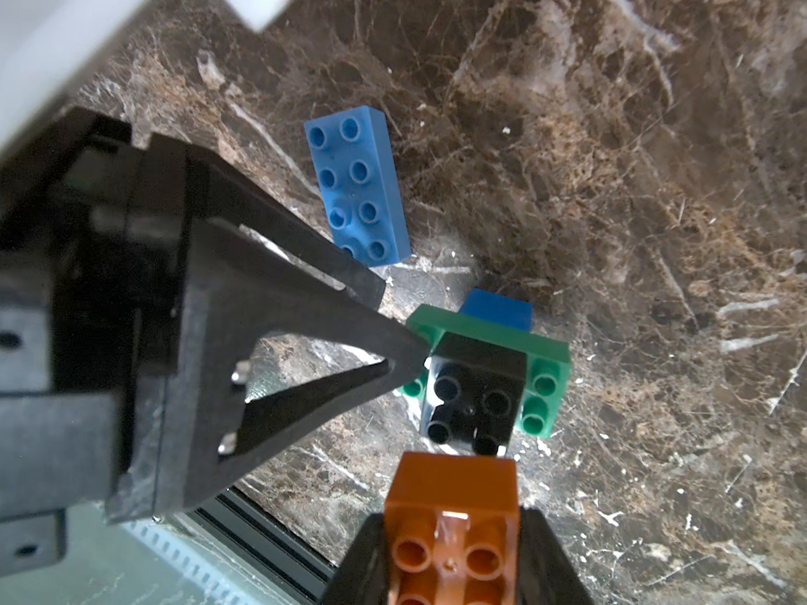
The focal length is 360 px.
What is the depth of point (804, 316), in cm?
16.2
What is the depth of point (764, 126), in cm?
14.4
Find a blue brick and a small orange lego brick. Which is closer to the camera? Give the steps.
Blue brick: at (349, 141), depth ≈ 15.6 cm
Small orange lego brick: at (450, 506), depth ≈ 8.4 cm
Depths: 8.4 < 15.6
Closer to the camera: small orange lego brick
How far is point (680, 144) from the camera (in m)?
0.15
